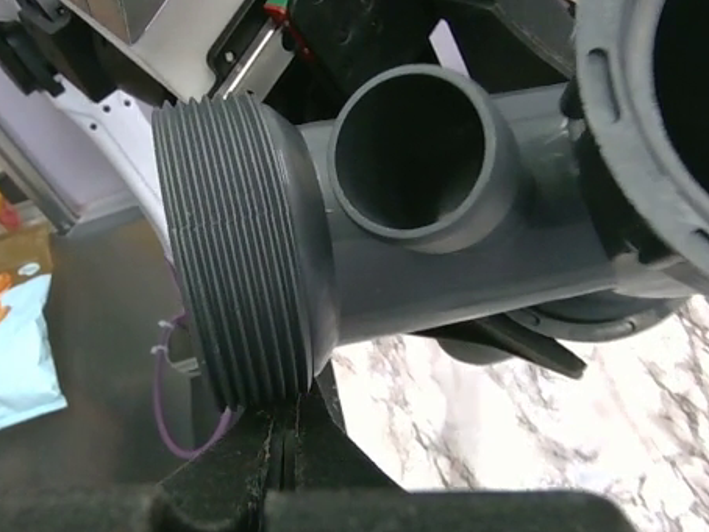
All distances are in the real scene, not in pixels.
What's the length of the vector from the spot at 144,333 to the spot at 161,100? A rough figure will do.
=> The segment joining the spot at 144,333 and the spot at 161,100 has a length of 0.55m.
how far apart the spot at 308,31 and the spot at 598,239
A rough figure will do.
=> In the real scene, the spot at 308,31 and the spot at 598,239 are separated by 0.09m, point to point.
nearer the camera? the spot at 592,457 or the spot at 161,100
=> Between the spot at 161,100 and the spot at 592,457, the nearer to the camera turns out to be the spot at 161,100.
Q: distance between the spot at 592,457 and the spot at 192,529? A rough figure will do.
=> The Euclidean distance from the spot at 592,457 to the spot at 192,529 measures 0.58m.
Need to know the nearer one: the spot at 144,333 or the spot at 598,239.
=> Looking at the spot at 144,333 and the spot at 598,239, what sits nearer the lens is the spot at 598,239.
please estimate depth for the spot at 308,31
A rough figure will do.
=> From the viewpoint of this photo, the spot at 308,31 is 0.16m away.
What depth does the camera see the spot at 353,181 at? A rough figure will do.
=> The z-distance from the camera to the spot at 353,181 is 0.13m.
distance camera the spot at 192,529
A rough figure will do.
=> Measured from the camera, the spot at 192,529 is 0.04m away.
